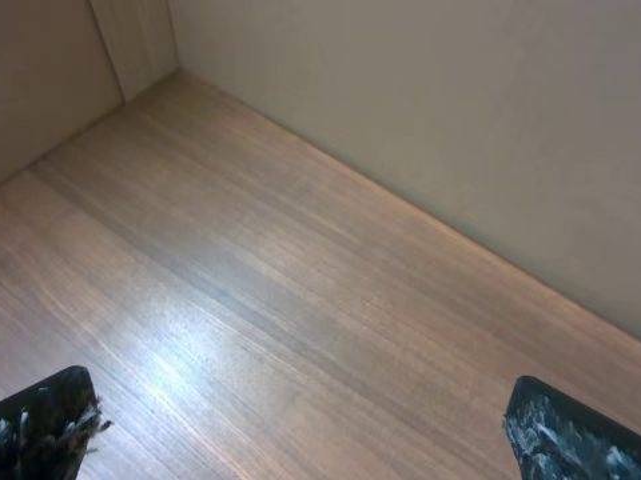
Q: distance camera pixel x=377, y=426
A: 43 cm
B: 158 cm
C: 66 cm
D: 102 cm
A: A
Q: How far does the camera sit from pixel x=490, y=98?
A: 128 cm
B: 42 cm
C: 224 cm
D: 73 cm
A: B
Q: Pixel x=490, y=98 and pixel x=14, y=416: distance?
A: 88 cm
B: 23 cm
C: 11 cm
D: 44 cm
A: D
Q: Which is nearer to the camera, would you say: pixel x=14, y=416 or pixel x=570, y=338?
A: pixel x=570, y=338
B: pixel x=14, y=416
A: B
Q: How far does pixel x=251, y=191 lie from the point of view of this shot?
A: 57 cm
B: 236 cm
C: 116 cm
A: A
